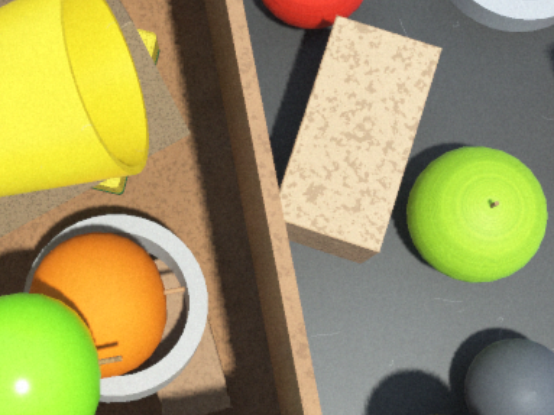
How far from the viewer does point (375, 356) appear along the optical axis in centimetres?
59.2

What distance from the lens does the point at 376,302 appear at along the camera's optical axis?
0.596 meters

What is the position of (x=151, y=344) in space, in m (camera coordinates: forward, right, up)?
(0.487, -0.060, -0.066)

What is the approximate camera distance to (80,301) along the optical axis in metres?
0.465

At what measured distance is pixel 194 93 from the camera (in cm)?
60.4

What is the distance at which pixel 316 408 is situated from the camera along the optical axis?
36.9cm

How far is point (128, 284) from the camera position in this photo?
472 millimetres

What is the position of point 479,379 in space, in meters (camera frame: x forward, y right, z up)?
(0.551, 0.107, -0.091)

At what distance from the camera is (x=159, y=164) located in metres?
0.598

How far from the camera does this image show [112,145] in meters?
0.432
